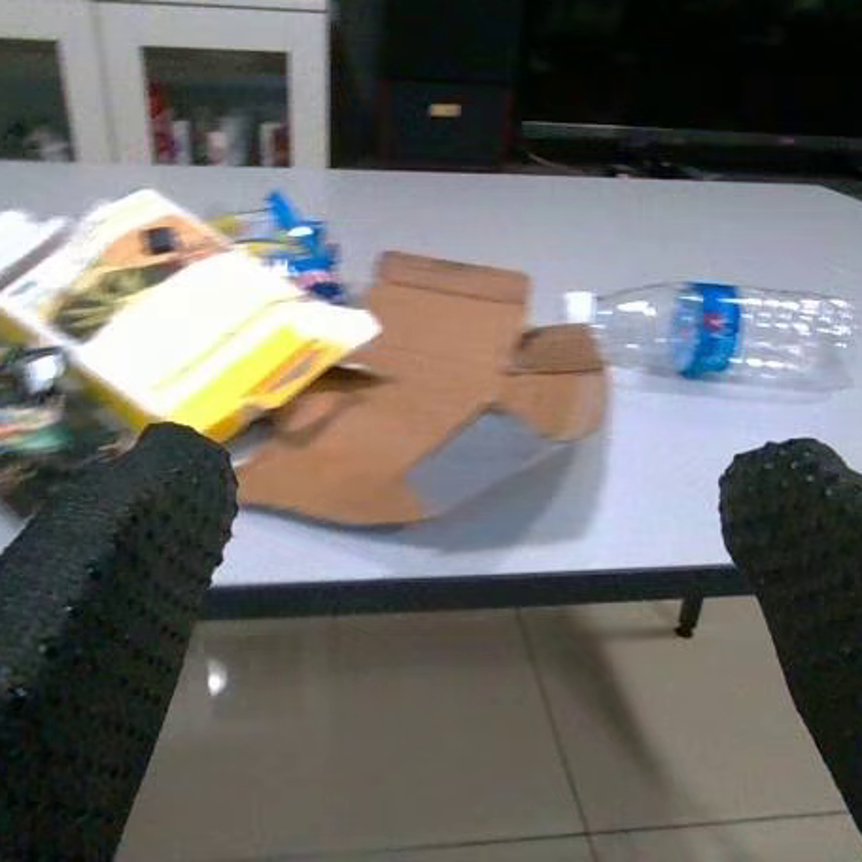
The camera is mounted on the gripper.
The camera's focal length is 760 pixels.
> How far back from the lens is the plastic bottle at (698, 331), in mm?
Maybe 451 mm.
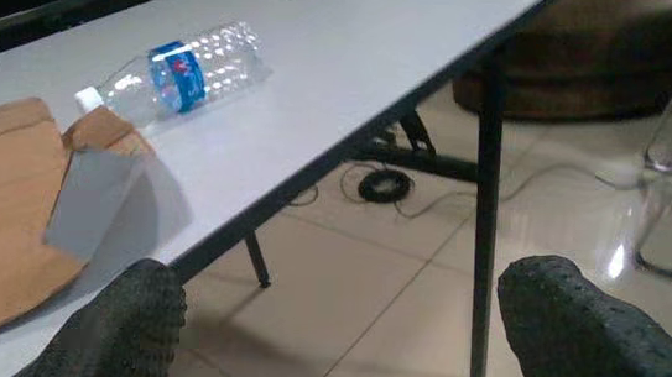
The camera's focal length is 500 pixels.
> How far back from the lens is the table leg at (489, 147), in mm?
Maybe 654 mm.
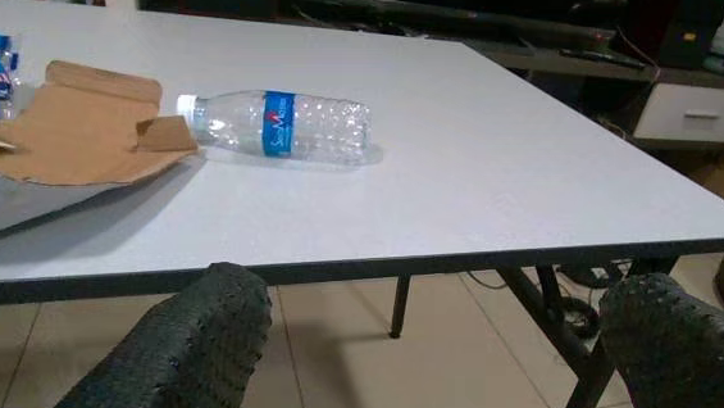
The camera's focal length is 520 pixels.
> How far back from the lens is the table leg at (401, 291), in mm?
Maybe 1224 mm.
